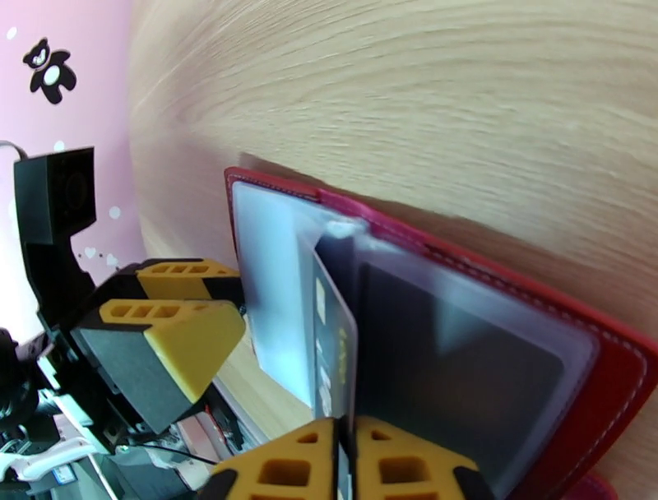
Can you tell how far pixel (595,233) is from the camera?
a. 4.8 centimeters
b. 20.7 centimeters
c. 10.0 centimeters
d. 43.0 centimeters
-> a
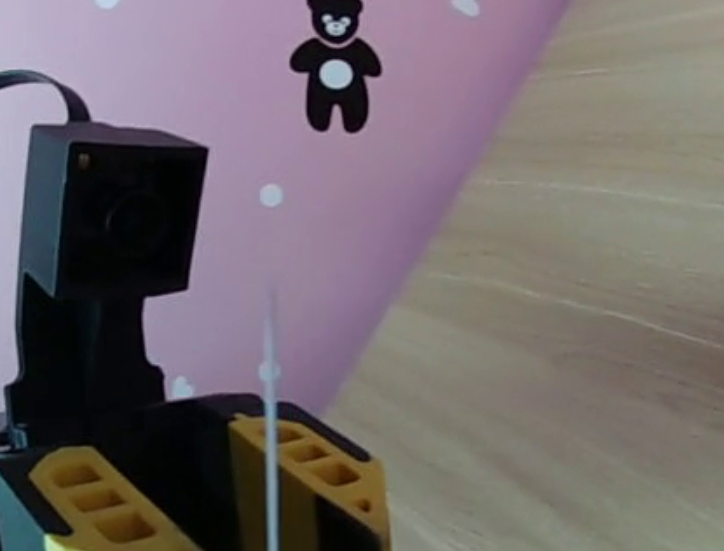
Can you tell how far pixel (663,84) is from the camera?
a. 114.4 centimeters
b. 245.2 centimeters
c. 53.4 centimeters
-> c
